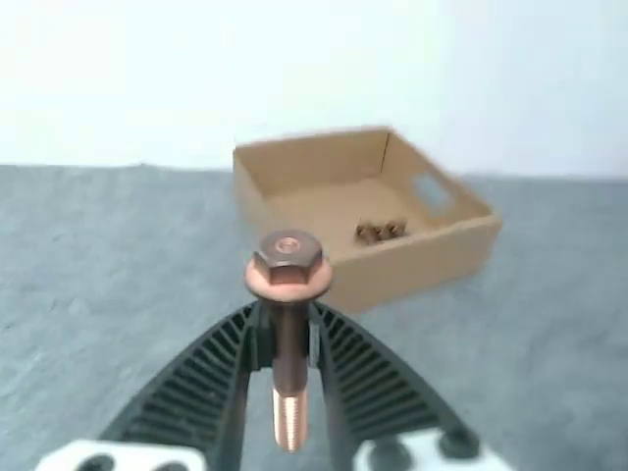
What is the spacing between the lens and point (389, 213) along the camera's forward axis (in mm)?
492

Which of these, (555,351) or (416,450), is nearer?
(416,450)

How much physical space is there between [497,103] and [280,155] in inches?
10.98

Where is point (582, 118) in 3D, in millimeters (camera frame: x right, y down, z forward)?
(344, -150, 567)

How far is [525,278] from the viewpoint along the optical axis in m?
0.43

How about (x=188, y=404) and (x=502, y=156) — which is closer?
(x=188, y=404)

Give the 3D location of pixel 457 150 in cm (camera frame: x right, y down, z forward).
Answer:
(18.6, -11.0, 57.0)

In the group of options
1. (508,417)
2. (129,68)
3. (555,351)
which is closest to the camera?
(508,417)

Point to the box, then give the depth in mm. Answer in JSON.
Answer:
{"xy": [442, 260], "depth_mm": 384}

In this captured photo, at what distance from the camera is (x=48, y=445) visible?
0.26 m

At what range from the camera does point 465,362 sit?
0.34 meters

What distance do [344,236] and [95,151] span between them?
29.7 centimetres

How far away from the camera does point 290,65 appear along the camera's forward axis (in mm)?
480

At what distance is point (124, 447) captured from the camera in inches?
2.85

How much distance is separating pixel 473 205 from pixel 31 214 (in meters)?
0.42

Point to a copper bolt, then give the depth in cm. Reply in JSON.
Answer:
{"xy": [286, 294], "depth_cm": 10.3}

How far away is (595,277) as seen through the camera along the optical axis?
445mm

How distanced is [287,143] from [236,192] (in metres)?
0.07

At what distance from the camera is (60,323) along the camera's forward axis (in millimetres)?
329
